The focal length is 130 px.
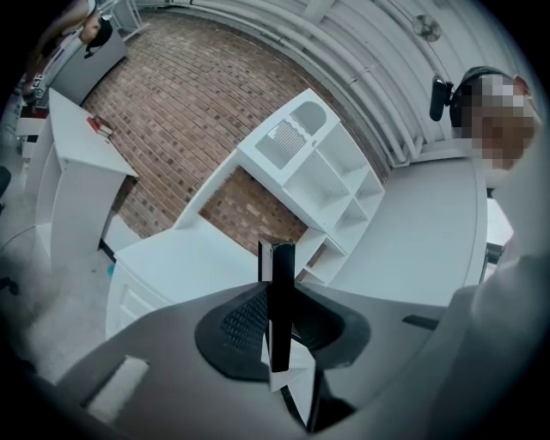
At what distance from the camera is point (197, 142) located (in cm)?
57.1

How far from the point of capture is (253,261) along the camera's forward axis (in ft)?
2.12

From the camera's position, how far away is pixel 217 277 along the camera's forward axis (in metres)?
0.43

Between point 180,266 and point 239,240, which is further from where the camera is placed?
point 239,240

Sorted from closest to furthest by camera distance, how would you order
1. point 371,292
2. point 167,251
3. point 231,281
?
point 167,251 → point 231,281 → point 371,292

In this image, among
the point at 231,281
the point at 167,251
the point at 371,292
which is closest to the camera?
the point at 167,251

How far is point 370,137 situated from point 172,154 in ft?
5.59

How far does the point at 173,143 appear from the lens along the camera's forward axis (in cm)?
53.1

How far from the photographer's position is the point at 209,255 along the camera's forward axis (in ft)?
1.64

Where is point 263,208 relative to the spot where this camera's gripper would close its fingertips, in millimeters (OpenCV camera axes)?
(-82, -114, 587)

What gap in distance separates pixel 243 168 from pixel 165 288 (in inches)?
23.66

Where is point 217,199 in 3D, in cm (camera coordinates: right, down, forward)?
(-30.6, -10.2, 63.3)

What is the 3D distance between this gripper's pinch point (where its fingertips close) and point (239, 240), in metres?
0.62

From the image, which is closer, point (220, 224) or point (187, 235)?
point (187, 235)

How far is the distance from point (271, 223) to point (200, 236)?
374mm

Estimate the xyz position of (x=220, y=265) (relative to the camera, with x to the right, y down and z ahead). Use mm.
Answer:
(-235, 193, 498)

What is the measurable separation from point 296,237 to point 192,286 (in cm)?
58.9

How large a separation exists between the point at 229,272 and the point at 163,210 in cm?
49.7

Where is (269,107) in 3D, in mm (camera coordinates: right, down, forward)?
(-51, -734, 697)

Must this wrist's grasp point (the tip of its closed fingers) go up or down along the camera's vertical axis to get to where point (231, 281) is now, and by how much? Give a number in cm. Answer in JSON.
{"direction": "down", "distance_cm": 19.2}

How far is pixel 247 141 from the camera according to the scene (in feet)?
1.75

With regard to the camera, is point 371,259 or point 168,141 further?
point 371,259

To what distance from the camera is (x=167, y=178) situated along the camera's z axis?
55.4 centimetres

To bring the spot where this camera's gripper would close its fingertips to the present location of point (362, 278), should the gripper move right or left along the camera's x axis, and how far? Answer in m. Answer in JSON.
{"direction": "right", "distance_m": 0.505}

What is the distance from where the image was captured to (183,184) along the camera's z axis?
1.915 feet

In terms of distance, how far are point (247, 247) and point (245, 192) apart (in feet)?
0.97

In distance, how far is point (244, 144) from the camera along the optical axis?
0.53m
